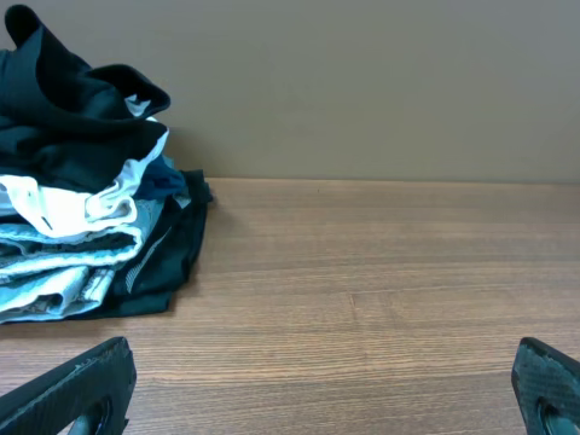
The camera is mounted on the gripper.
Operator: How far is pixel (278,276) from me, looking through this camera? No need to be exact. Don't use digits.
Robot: Forty-one centimetres
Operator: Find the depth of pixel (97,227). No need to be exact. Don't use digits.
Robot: Thirty-five centimetres
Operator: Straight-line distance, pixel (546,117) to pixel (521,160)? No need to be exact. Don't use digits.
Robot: Eight centimetres
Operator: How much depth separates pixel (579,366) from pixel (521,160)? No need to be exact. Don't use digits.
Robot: Fifty-six centimetres
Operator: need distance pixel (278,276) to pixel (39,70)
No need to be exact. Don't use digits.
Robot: Twenty-eight centimetres
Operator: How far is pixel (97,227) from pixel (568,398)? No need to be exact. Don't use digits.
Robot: Thirty-five centimetres
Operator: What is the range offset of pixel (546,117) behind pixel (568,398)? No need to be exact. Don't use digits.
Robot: Fifty-two centimetres
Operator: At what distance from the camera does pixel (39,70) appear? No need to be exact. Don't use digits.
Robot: Thirty-five centimetres
